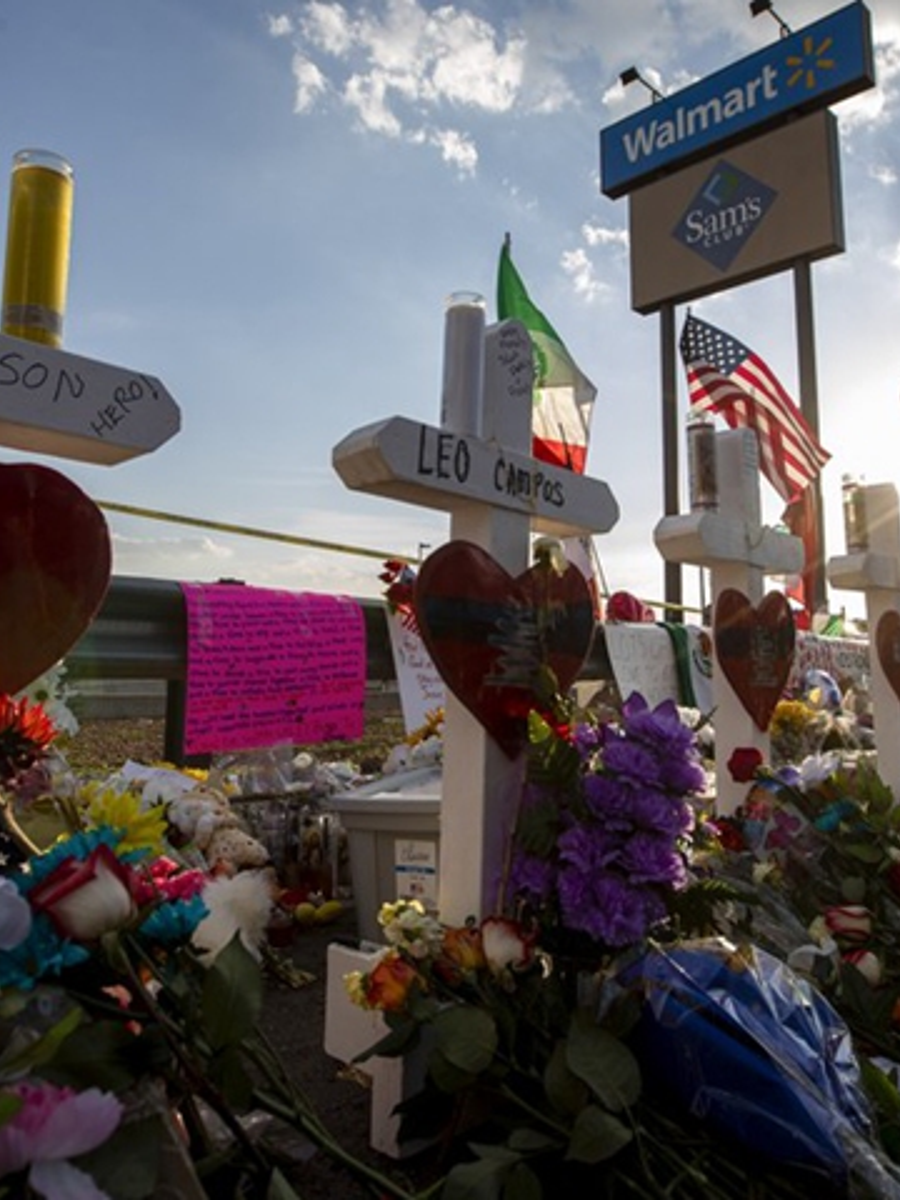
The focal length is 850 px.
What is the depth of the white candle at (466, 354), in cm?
182.2
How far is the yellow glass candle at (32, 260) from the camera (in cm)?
146.2
